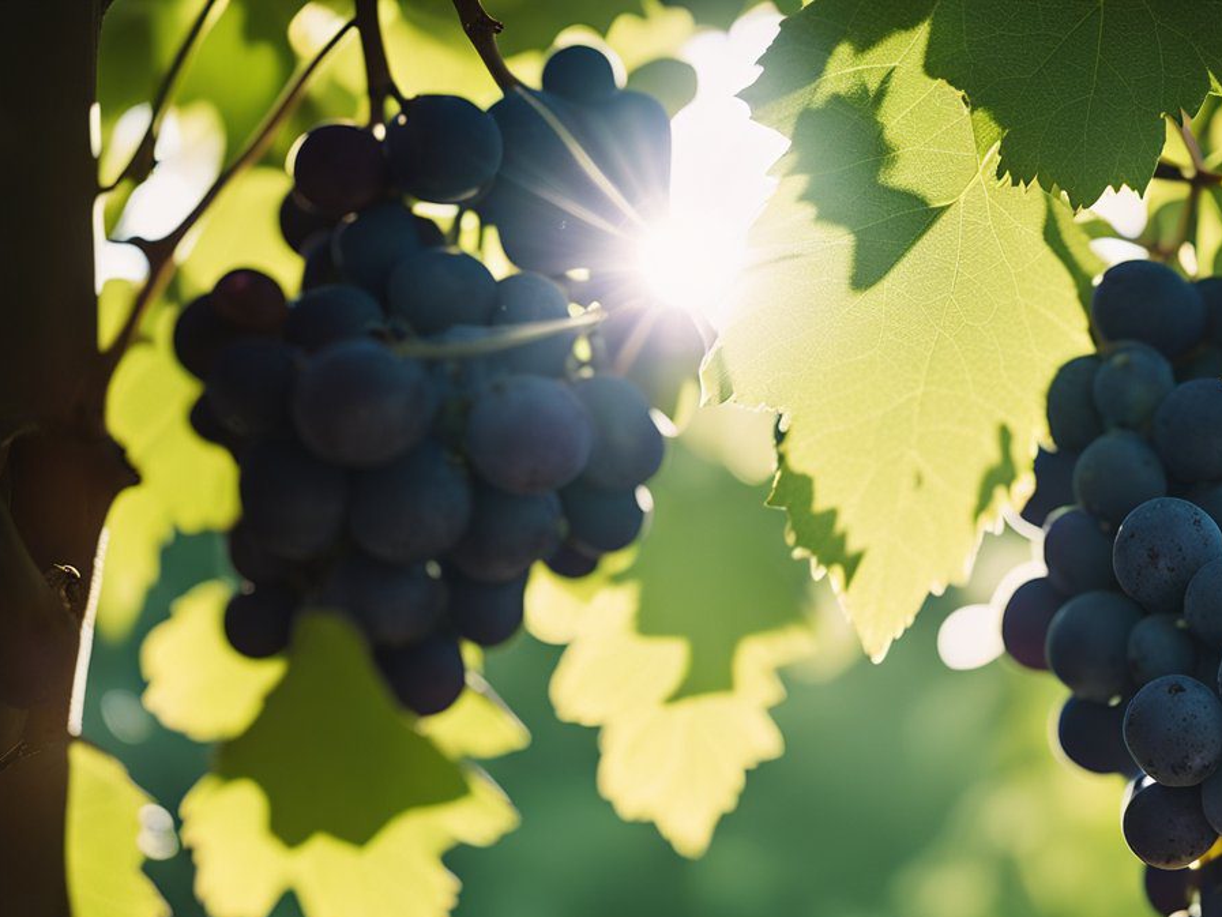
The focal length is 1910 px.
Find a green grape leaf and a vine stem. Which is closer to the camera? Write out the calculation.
Green grape leaf: at (680, 650), depth ≈ 39.6 cm
Vine stem: at (191, 220), depth ≈ 30.2 cm
Comparison: 30.2 < 39.6
Answer: vine stem
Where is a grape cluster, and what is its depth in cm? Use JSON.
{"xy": [1202, 651], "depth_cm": 26.5}
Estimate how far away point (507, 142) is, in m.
0.304
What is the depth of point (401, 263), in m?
0.300
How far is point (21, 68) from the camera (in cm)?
26.2
